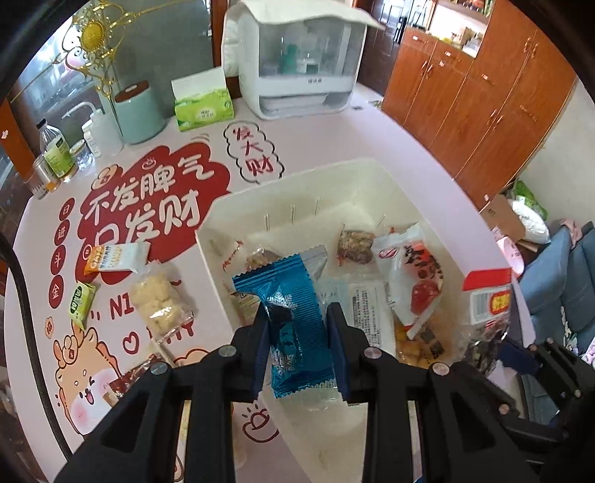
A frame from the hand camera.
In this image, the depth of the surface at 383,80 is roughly 2025 millimeters.
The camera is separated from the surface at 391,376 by 63 millimeters.
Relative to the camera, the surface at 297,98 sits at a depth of 418 millimeters.
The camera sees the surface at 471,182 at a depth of 1312 millimeters.
